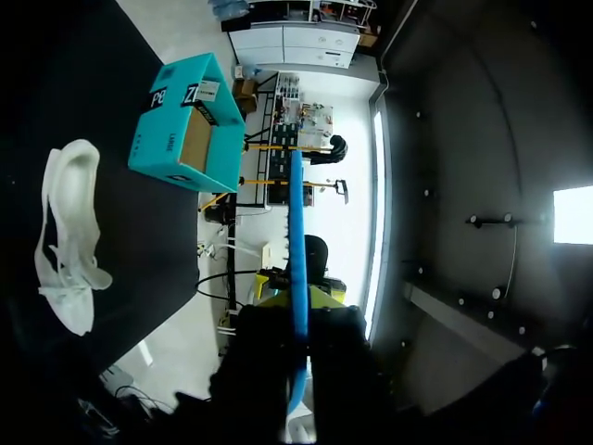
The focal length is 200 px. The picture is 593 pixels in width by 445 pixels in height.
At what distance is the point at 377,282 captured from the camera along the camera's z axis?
2899mm

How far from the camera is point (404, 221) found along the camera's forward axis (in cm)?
304.5

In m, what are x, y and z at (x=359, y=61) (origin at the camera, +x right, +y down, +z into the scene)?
(1.059, -2.891, 2.693)

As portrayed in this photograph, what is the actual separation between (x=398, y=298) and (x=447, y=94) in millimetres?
3576

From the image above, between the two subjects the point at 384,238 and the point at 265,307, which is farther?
the point at 384,238

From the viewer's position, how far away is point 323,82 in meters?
2.929

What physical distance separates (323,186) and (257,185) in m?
1.225

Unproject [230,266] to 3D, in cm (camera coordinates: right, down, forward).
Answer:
(-126.4, 87.5, 312.9)

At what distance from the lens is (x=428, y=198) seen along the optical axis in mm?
2824

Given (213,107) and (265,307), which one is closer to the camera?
(265,307)

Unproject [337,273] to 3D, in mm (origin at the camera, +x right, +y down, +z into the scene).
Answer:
(590, 997, 3218)

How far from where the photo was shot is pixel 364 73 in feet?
8.866

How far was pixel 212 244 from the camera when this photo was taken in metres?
2.506

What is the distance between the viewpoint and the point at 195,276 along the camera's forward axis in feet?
2.080

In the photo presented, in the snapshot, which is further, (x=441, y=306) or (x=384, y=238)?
(x=384, y=238)

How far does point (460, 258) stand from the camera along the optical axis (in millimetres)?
1999

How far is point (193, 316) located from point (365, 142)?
3.862 m

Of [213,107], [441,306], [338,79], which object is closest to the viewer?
[213,107]

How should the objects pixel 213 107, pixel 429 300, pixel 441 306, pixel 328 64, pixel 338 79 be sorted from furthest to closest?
pixel 338 79 → pixel 328 64 → pixel 429 300 → pixel 441 306 → pixel 213 107

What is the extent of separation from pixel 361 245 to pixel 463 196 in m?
1.896

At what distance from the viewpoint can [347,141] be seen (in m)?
3.304

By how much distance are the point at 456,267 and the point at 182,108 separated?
3.127m

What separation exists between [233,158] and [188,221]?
287 mm
